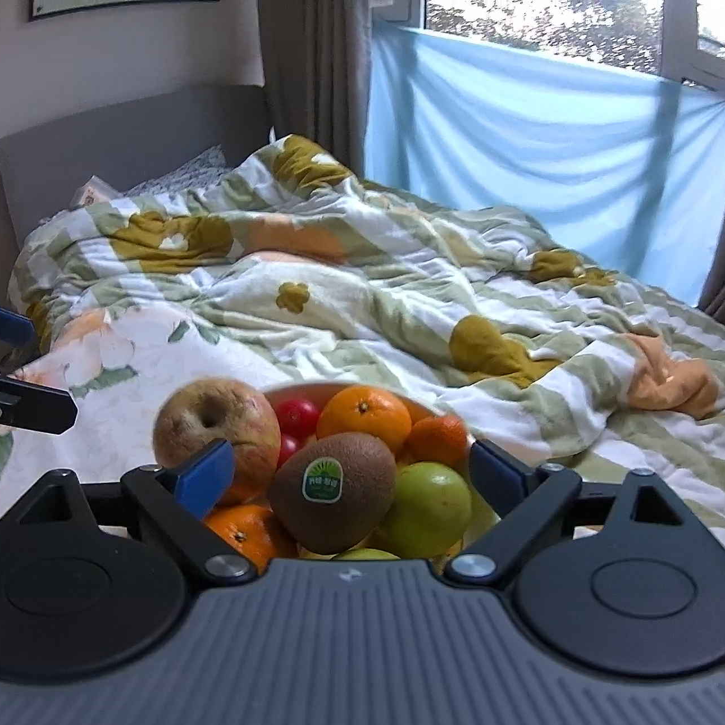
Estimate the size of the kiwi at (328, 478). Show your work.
Actual span ≈ 5.0 cm
Edges: (302, 448), (373, 529)
Span in the image = sqrt((373 - 302)^2 + (529 - 448)^2) = 108 px
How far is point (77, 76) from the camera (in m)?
0.928
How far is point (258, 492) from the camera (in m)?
0.200
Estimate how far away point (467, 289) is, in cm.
76.1
